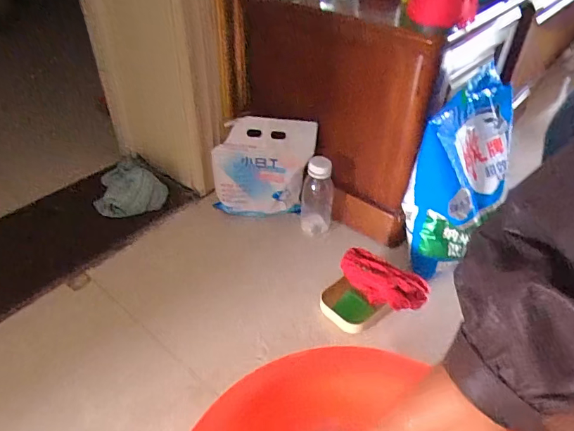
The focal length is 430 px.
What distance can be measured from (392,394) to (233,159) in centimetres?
50.6

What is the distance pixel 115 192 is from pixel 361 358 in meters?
0.592

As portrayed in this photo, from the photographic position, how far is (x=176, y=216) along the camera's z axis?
33.93 inches

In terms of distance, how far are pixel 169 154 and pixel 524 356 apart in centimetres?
115.6

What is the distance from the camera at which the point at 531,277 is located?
11.94 inches

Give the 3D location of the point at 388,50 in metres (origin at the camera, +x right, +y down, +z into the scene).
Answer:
(0.153, -0.249, 0.650)

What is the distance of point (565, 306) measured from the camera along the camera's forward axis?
0.952 ft

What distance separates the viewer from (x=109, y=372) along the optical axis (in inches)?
23.71

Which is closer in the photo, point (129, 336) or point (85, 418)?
point (85, 418)

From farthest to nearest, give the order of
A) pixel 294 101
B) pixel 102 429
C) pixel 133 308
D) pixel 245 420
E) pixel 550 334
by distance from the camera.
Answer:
pixel 294 101, pixel 133 308, pixel 102 429, pixel 245 420, pixel 550 334

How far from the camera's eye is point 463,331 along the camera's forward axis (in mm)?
368

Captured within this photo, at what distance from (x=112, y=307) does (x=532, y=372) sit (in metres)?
0.606

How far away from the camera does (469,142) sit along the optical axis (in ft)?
2.222

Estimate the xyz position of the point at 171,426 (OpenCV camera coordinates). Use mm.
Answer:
(-146, 267, 545)

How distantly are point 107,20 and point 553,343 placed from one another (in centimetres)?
100.8

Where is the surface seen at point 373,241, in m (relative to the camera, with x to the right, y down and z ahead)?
(0.161, 0.048, 0.803)

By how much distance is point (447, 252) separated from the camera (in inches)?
28.40

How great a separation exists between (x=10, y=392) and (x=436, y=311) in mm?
602

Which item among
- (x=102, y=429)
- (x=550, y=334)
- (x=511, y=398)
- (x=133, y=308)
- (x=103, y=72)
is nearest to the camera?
(x=550, y=334)

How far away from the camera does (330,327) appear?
0.667 meters

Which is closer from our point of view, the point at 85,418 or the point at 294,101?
the point at 85,418

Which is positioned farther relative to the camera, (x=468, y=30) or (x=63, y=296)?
(x=63, y=296)

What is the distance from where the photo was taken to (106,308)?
69.9cm
